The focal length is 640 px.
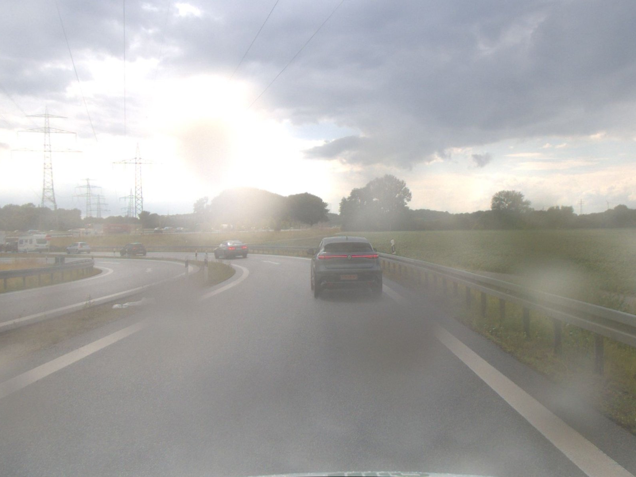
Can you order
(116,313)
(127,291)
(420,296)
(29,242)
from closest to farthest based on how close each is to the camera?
(116,313), (420,296), (127,291), (29,242)

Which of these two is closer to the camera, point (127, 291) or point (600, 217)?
point (600, 217)

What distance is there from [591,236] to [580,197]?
475mm

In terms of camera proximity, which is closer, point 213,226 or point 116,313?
point 116,313

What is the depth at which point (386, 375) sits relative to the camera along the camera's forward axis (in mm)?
7010

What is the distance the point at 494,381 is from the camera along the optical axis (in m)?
6.85

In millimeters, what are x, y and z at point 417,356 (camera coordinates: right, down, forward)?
(1271, 1435, 8121)

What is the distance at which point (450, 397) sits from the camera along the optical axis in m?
6.17

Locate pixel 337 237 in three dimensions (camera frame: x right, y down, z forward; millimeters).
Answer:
(480, -13, 15454)

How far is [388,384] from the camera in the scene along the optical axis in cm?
666

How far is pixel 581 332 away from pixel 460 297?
21.8 feet

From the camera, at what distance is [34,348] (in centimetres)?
916

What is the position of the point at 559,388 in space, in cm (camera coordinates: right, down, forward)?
(250, 148, 657)

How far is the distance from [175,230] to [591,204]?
19.7 meters

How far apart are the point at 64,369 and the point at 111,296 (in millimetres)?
11816

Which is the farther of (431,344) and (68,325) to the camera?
(68,325)

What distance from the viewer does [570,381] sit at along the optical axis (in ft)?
22.0

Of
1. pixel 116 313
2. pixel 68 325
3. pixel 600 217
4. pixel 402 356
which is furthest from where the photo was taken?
pixel 116 313

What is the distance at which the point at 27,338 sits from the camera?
10381 mm

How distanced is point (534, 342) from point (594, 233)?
2.31 m

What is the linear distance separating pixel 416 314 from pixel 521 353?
13.5 ft

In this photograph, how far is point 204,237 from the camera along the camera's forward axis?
991 inches

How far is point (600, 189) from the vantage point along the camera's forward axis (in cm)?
751
